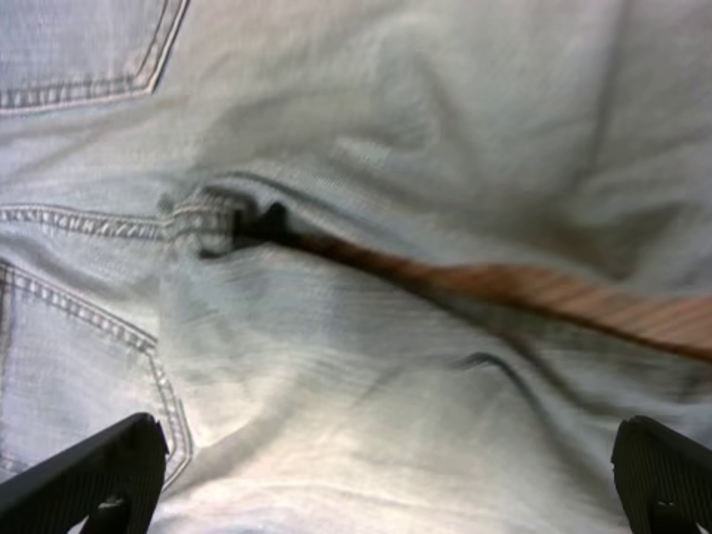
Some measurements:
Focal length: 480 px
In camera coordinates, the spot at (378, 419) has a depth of 22.9 cm.
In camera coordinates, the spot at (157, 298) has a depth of 25.0 cm.
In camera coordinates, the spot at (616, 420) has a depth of 19.4 cm.
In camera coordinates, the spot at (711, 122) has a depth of 15.4 cm.
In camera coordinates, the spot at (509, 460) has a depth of 21.4 cm.
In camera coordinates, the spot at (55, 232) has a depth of 25.9 cm.
